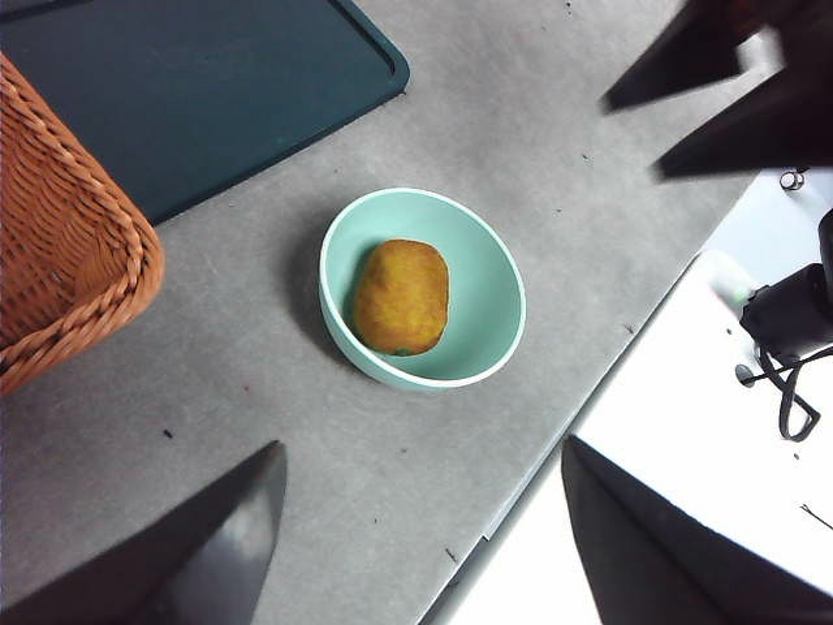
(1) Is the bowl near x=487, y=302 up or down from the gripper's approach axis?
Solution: down
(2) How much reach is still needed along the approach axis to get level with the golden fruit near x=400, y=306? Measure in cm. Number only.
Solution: 19.4
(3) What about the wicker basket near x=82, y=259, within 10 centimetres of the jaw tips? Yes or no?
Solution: No.
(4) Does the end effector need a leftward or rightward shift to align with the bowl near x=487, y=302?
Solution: right
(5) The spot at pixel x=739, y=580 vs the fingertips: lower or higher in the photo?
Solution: Lower.
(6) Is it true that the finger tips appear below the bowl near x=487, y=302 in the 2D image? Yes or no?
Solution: Yes.
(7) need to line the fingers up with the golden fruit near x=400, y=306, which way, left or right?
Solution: left
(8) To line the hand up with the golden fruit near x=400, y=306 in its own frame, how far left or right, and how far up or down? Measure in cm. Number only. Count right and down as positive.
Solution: [-1.5, 3.7]
